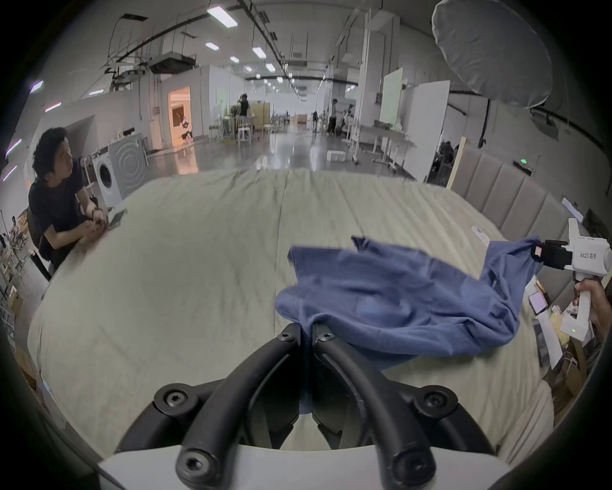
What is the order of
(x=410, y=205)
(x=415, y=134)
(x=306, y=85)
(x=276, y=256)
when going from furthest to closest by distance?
1. (x=306, y=85)
2. (x=415, y=134)
3. (x=410, y=205)
4. (x=276, y=256)

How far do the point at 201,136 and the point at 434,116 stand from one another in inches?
268.55

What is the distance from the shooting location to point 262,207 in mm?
540

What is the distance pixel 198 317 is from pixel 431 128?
328.6 cm

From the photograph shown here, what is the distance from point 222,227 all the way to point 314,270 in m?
0.274

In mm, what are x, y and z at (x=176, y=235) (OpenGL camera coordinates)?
(-352, 29, -413)

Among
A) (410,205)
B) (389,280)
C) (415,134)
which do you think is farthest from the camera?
(415,134)

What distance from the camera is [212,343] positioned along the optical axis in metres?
0.226

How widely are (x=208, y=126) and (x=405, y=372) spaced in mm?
7324

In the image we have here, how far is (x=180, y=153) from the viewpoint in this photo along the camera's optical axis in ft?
12.722

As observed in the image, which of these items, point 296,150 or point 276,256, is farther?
point 296,150

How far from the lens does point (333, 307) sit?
0.894 ft

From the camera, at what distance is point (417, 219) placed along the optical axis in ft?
1.846

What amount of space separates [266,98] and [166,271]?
718.5cm

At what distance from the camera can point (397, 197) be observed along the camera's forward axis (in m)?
0.691

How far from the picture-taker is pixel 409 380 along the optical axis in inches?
7.60

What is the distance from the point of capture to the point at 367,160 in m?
3.382

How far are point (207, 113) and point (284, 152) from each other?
13.605 ft

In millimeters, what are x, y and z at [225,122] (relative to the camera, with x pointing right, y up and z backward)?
(-2693, 4145, -4782)

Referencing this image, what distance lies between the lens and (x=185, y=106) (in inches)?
168.27

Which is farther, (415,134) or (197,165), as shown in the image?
(197,165)

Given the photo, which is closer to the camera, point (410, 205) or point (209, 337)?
point (209, 337)

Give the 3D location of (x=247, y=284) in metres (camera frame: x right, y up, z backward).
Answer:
(-0.108, -0.070, -0.319)
